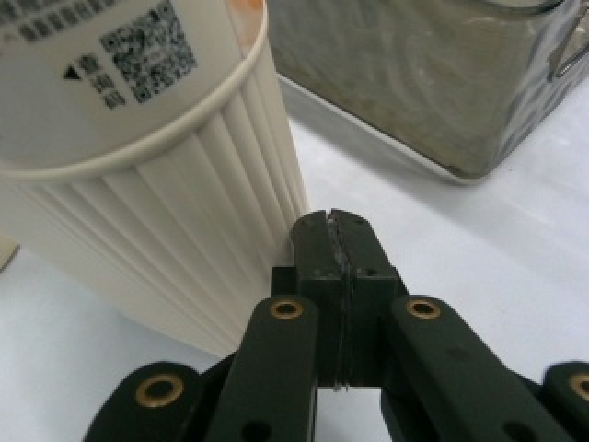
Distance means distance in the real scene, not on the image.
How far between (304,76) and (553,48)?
117 mm

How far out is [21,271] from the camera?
7.57 inches

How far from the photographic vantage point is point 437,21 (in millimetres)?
126

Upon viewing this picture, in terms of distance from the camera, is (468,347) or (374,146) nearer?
(468,347)

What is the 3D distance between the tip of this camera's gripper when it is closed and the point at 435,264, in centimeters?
6.5

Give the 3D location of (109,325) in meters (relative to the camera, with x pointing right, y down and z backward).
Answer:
(-0.078, 0.044, -0.168)

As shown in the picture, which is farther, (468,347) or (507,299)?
(507,299)

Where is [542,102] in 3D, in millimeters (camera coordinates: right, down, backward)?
(99, -47, -159)

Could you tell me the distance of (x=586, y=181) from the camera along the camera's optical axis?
164 millimetres

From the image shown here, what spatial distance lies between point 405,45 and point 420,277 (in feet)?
0.283

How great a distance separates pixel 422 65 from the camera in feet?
0.469

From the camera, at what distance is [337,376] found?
3.12 inches

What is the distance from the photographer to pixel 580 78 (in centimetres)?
18.2

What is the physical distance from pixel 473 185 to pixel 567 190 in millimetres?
36

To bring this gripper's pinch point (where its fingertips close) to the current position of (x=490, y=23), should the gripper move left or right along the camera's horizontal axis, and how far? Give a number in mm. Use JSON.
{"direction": "right", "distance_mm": 47}

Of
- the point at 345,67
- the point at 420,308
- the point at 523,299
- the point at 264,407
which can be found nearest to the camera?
the point at 264,407

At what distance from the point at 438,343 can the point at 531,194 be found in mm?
132

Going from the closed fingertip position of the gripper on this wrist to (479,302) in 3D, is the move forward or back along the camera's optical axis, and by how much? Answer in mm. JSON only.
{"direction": "forward", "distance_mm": 34}

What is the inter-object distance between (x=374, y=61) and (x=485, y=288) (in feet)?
0.324

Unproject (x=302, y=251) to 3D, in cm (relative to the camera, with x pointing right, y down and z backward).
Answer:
(0.2, 0.7, -8.8)

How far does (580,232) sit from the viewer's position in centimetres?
15.3

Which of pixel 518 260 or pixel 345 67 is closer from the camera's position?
pixel 518 260

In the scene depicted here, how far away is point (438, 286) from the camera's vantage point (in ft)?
0.499

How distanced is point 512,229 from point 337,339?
11.4cm

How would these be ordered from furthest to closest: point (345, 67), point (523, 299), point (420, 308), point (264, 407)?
point (345, 67), point (523, 299), point (420, 308), point (264, 407)

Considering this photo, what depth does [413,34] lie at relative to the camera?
13.7 centimetres

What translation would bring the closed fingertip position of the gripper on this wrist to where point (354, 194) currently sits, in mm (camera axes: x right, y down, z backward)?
(18, -18, -69)
